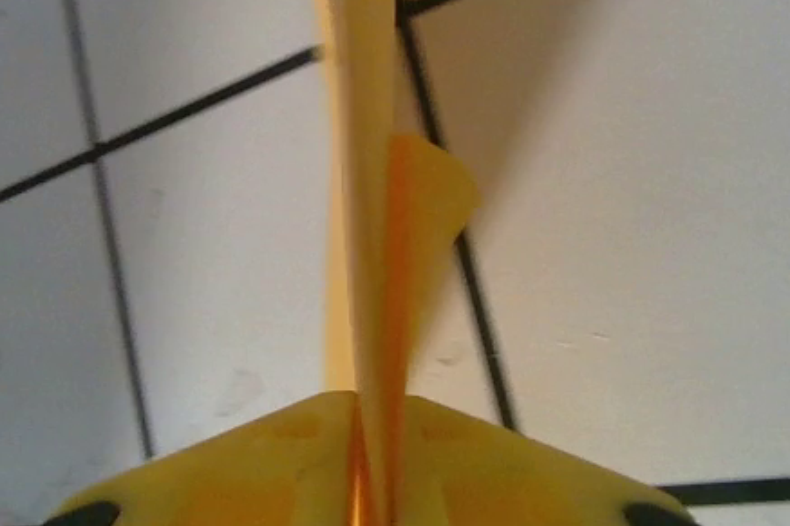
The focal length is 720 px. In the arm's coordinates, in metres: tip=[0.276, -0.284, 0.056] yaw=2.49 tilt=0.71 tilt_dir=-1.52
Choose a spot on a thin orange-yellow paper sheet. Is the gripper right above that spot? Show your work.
Thin orange-yellow paper sheet: pixel (404, 199)
Going straight down, the gripper lands at: (496, 358)
Error right in the picture ≈ -0.016 m
Error up in the picture ≈ 0.031 m
Picture right, in the arm's axes = (cos(yaw), sin(yaw)) = (cos(2.49), sin(2.49)) = (-0.795, 0.606)
Picture up, in the arm's axes = (-sin(yaw), cos(yaw)) = (-0.606, -0.795)
Move = error right * picture right + error up * picture up = -0.016 * (-0.795, 0.606) + 0.031 * (-0.606, -0.795) = (-0.006, -0.034) m
Goal = tip + move = (0.276, -0.284) + (-0.006, -0.034) = (0.270, -0.318) m
Distance to move = sqrt((-0.006)^2 + (-0.034)^2) = 0.035 m
Lined up (within 0.02 m)? 0.035 >= 0.02, so no
